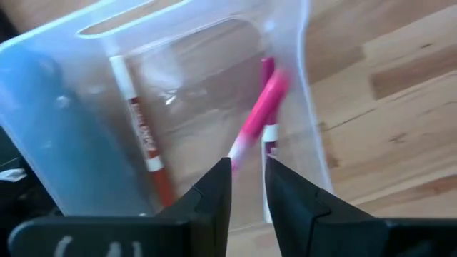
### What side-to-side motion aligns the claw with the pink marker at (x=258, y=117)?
My estimate is 0.3 inches to the right.

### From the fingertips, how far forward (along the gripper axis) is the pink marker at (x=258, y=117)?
Estimated 2.0 inches.

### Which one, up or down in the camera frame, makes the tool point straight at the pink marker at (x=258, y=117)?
Up in the wrist-cam view.

